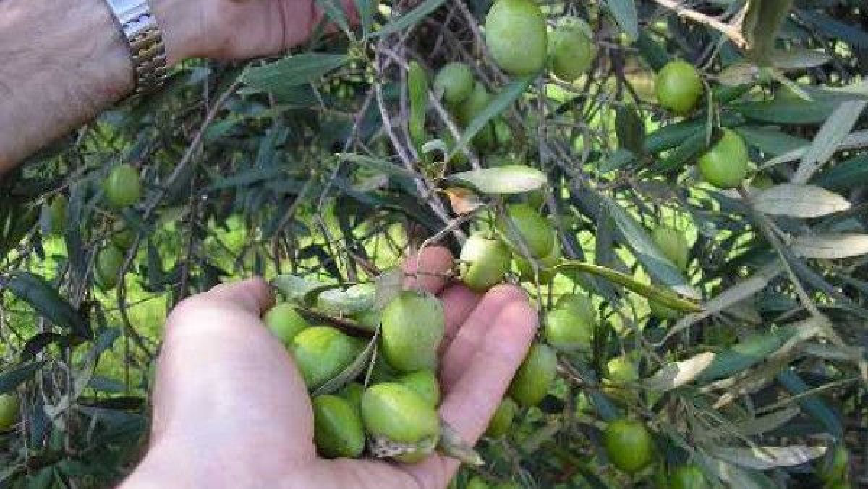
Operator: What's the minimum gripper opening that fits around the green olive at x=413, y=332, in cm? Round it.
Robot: 2
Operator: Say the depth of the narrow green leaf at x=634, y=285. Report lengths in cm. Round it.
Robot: 62
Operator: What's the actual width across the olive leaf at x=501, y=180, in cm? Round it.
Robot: 1
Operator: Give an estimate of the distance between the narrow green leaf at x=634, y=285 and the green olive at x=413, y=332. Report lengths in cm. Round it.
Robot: 8
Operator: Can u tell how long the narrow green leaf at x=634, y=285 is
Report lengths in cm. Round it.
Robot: 5
